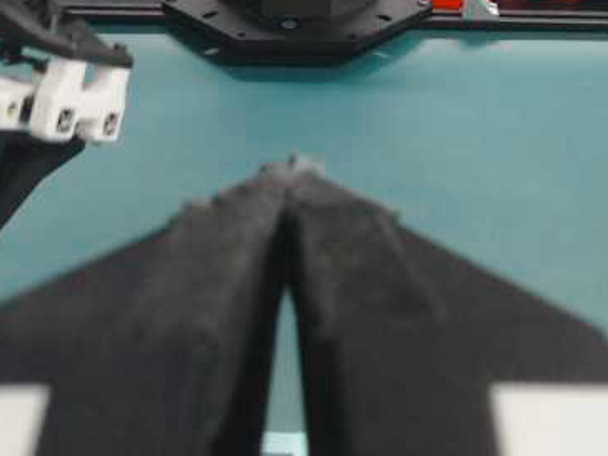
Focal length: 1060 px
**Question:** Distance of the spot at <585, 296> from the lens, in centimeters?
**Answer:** 57.1

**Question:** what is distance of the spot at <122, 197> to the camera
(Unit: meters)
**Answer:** 0.630

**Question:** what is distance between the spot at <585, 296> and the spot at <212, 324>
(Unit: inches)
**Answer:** 20.6

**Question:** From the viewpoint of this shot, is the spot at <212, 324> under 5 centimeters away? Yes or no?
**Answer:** no

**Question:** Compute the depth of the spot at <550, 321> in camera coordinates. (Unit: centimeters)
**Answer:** 7.2

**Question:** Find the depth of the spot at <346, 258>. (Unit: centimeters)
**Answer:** 8.5

